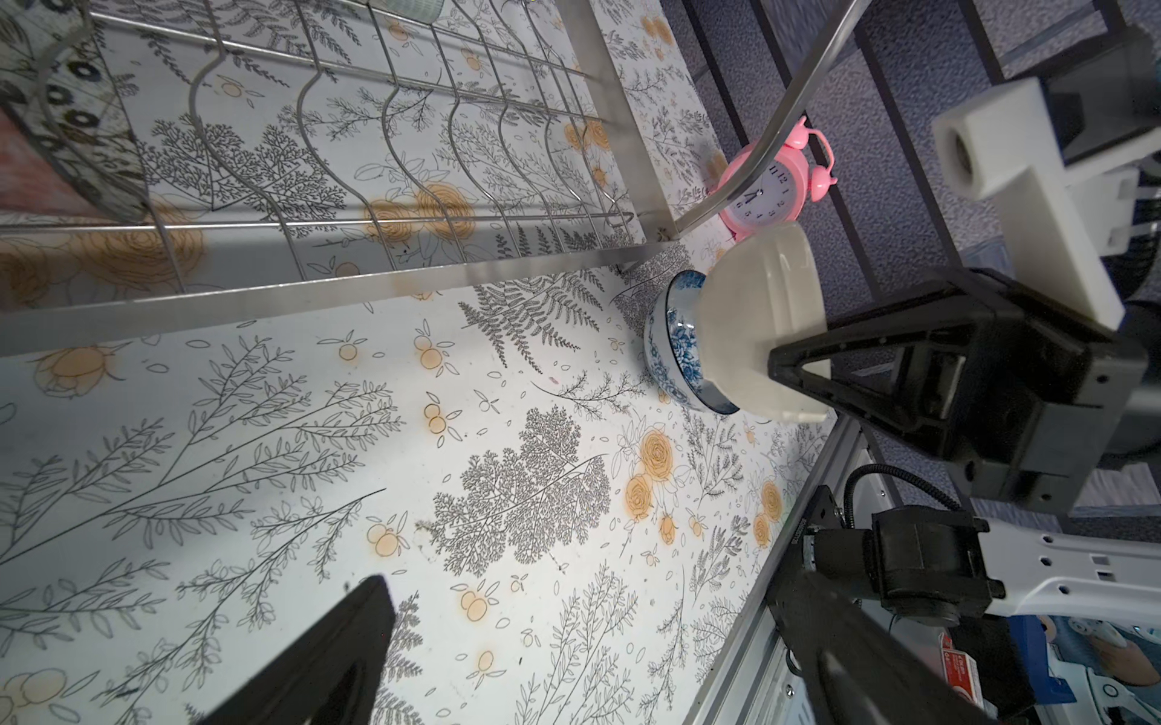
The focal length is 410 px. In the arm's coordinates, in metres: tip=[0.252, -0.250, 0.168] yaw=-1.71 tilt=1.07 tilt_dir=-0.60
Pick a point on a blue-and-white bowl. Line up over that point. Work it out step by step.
Blue-and-white bowl: pixel (669, 351)
Spot straight below the gripper: (395, 576)
Offset right in the image ~ 0.153 m
Offset up in the image ~ 0.141 m
Image right, in the arm's axes = (cos(yaw), sin(yaw)) = (cos(-1.71), sin(-1.71)) = (-0.139, -0.990)
Image up, in the arm's axes = (-sin(yaw), cos(yaw)) = (0.990, -0.139)
Move = offset right * image right + offset up * image up = 0.153 * (-0.139, -0.990) + 0.141 * (0.990, -0.139) = (0.118, -0.171) m
Target = tip + move = (0.252, -0.250) + (0.118, -0.171) = (0.370, -0.421) m
Distance to move = sqrt(0.118**2 + (-0.171)**2) = 0.208 m
Already lined up (within 0.02 m)? 0.208 >= 0.02, so no
